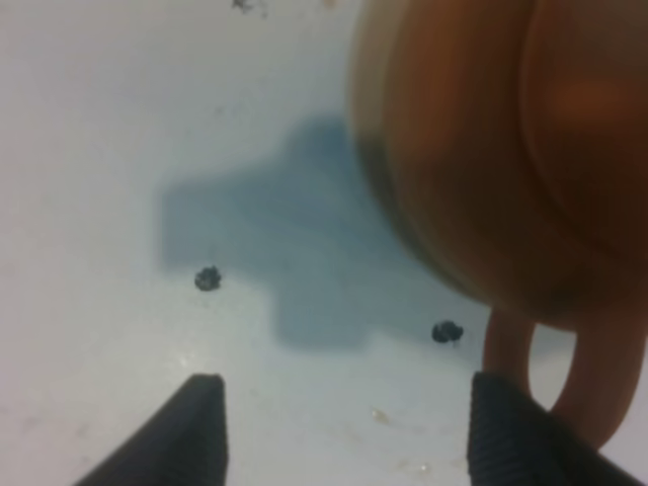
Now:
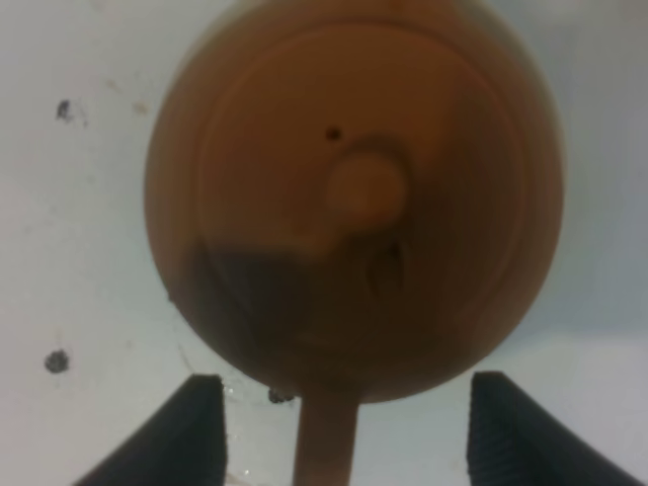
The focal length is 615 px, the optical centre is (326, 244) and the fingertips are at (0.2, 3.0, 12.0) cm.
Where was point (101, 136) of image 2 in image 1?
[282, 30]
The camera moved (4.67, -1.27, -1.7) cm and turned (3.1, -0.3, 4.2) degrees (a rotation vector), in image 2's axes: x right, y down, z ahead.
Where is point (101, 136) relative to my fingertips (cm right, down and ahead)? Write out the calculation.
Match in image 1: (282, 30)
Lens distortion: small
With the camera's turn undone = (282, 30) rotated by (-3.1, 0.3, -4.2) degrees = (272, 70)
Parallax in x = 272 - 101 = 171 px
Pixels from centre = 272 - 326 = -54 px
Depth = (focal length * move right - pixels from centre * move ahead) / parallax = (615 * 4.67 - (-54) * (-1.7)) / 171 = (2872.05 - 91.8) / 171 = 2780.25 / 171 = 16.3 cm
Right of the camera = (x - centre x) * depth / focal length = (101 - 326) * 16.3 / 615 = -6.0 cm
Down from the camera = (y - centre y) * depth / focal length = (136 - 244) * 16.3 / 615 = -2.9 cm
From the fingertips = (right, down, depth) - fingertips = (-6.0, -2.9, 16.3) - (0.2, 3.0, 12.0) = (-6.2, -5.9, 4.3) cm
Would closing now pinch that exact spot? no
